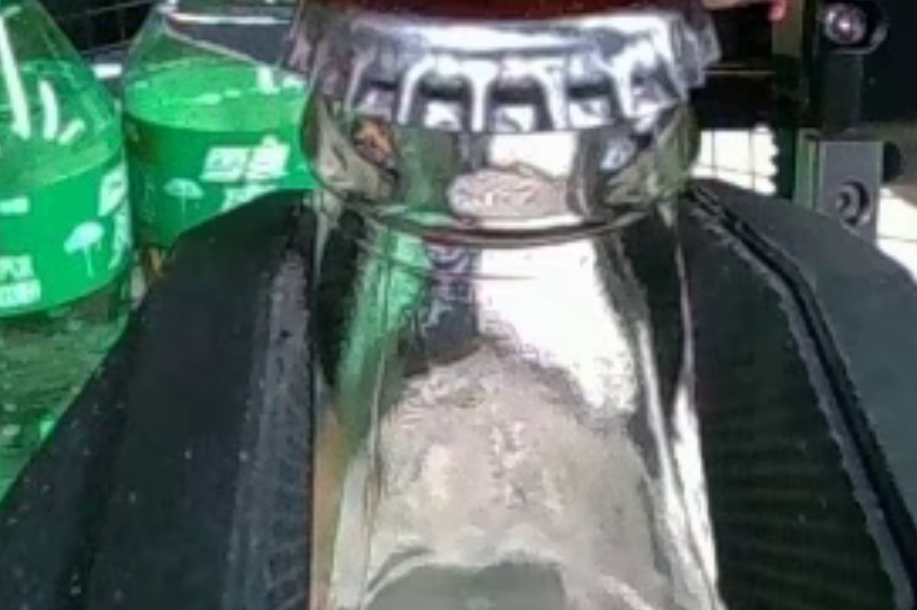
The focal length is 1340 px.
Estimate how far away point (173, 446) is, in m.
0.07
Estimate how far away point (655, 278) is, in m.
0.10
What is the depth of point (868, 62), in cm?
13.7
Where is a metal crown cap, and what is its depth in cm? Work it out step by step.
Pixel: (396, 58)
Edges: (291, 56), (712, 60)
Size in the image = √((712 - 291)² + (60 - 56)²) = 421 px
Actual size ≈ 2.9 cm
Distance from the camera = focal length · actual size / size in the image = 1340 · 2.9 / 421 = 9.2 cm
